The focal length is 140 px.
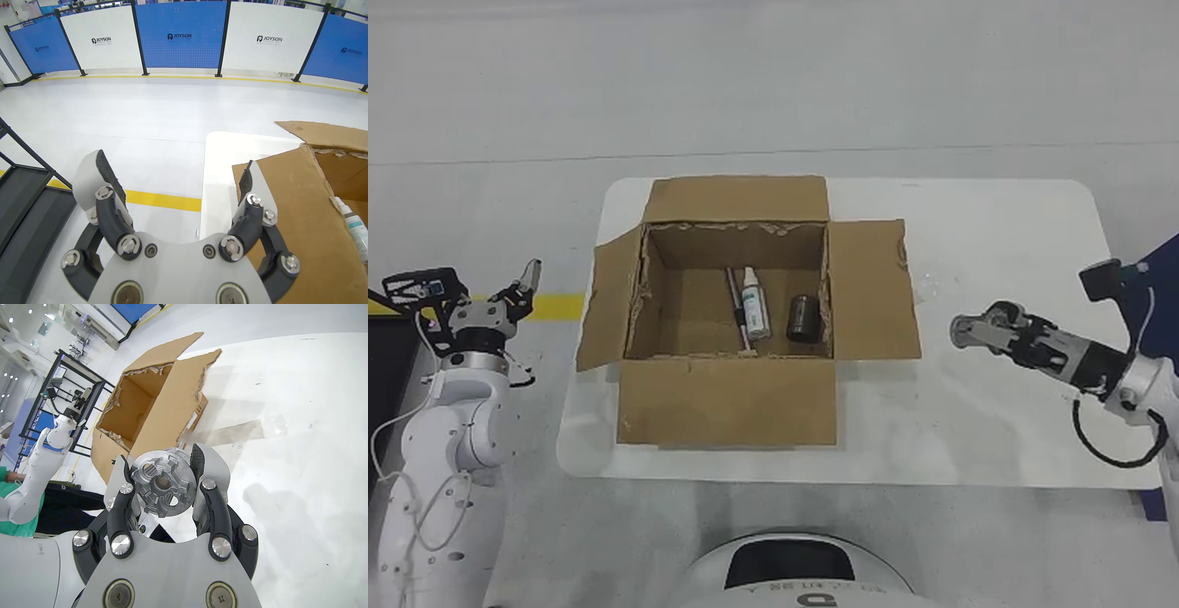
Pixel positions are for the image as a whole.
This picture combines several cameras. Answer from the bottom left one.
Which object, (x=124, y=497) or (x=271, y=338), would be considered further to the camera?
(x=271, y=338)

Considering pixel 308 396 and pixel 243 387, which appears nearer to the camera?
pixel 308 396

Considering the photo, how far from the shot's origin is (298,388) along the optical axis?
272 millimetres

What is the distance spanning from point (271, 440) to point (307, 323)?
4.853 ft

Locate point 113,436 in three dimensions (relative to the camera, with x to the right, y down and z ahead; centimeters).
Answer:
(-19.0, -4.9, 42.1)

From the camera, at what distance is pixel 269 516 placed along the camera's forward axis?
0.24 m

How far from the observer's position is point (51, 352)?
4.03m

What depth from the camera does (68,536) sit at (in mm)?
383

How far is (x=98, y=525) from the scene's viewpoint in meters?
0.08

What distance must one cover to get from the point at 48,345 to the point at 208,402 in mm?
6231

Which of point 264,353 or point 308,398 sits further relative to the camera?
point 264,353

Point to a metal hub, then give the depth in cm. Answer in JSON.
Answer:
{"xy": [164, 483], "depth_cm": 11.6}

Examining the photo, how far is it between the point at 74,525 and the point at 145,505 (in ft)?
3.32

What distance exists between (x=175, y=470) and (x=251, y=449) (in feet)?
0.84

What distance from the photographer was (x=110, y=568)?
52 millimetres

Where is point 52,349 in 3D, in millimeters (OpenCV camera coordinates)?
(-3851, -3270, 4026)

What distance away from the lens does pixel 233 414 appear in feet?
1.16

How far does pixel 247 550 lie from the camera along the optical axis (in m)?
0.06
